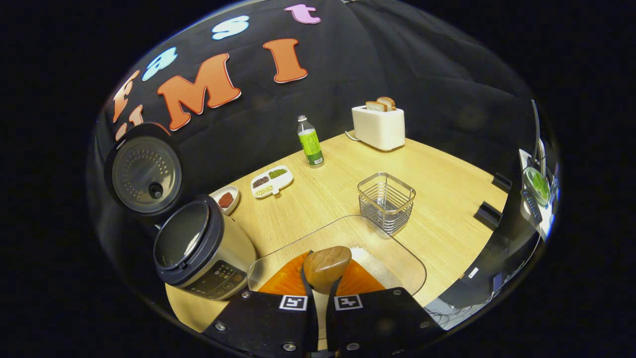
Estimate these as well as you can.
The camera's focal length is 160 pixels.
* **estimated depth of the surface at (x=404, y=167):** 435 mm
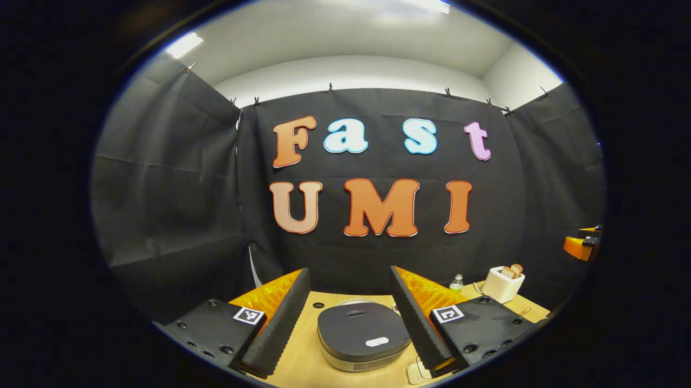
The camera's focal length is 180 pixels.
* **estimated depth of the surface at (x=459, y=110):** 768 mm
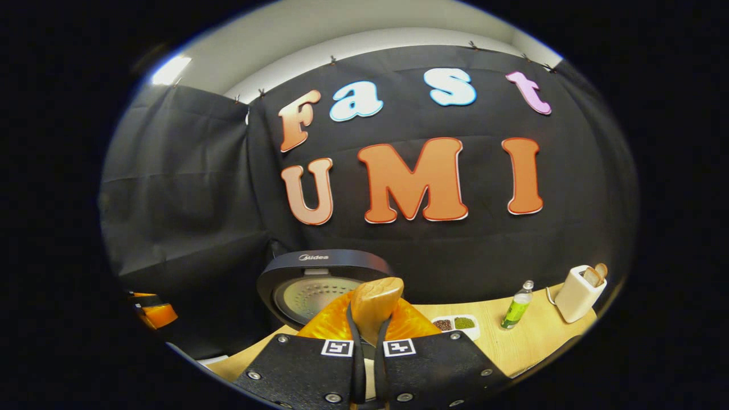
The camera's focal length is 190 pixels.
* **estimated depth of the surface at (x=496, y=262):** 516 mm
